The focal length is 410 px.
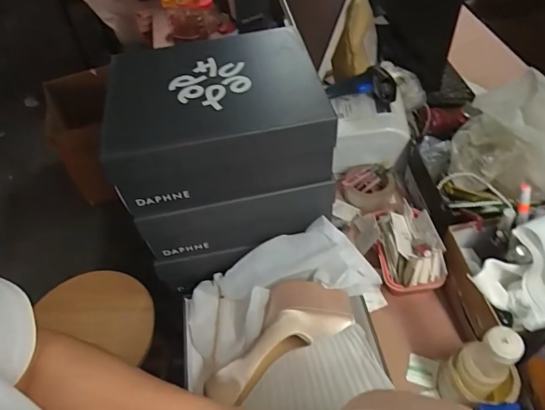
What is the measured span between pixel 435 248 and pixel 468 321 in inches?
5.00

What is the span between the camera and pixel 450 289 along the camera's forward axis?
671 millimetres

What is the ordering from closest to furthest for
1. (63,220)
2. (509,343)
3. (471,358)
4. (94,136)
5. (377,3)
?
(509,343) < (471,358) < (377,3) < (94,136) < (63,220)

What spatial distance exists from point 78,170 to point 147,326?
914mm

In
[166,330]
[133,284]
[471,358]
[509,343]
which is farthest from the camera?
[166,330]

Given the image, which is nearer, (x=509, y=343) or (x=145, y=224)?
(x=509, y=343)

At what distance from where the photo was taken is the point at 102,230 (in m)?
2.18

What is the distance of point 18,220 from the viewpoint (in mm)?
2184

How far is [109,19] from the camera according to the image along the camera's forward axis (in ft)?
5.66

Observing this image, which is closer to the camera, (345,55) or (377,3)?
(345,55)

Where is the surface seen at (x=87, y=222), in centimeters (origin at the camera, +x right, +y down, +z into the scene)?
(-98.4, 9.5, 218.2)

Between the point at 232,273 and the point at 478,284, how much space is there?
1.207 ft

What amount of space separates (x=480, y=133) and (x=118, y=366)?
0.69 metres

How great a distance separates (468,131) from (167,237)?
0.56 m

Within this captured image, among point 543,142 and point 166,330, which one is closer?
point 543,142

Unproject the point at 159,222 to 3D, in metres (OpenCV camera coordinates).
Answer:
(-0.163, 0.026, 0.590)

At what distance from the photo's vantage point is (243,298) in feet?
2.25

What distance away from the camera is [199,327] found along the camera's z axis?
2.224 feet

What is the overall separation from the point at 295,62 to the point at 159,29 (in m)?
0.96

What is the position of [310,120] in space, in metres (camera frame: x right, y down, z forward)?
(0.048, -0.107, 0.520)

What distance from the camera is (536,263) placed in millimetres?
576

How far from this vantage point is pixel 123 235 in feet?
7.14

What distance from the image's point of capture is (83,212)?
217.0 cm
